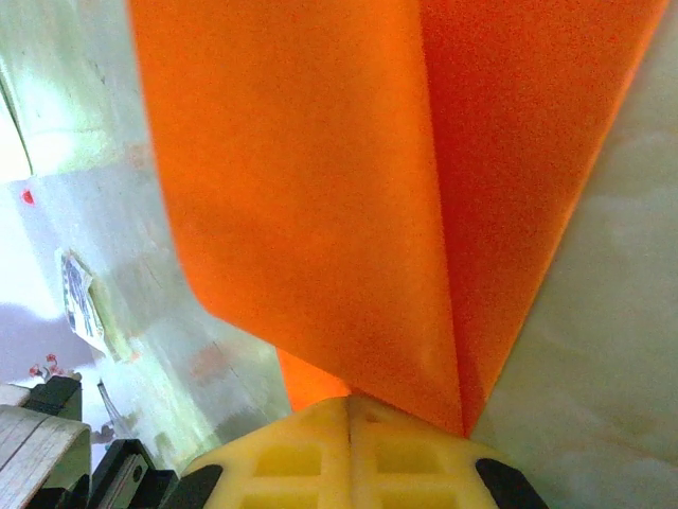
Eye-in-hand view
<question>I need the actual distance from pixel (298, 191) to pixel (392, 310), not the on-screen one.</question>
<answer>Around 1.2 inches, point to point.</answer>
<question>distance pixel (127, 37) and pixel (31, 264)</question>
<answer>Estimated: 25.2 inches.</answer>
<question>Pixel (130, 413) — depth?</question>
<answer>Around 17.7 inches.</answer>
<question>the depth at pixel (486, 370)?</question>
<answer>Approximately 2.5 inches.</answer>
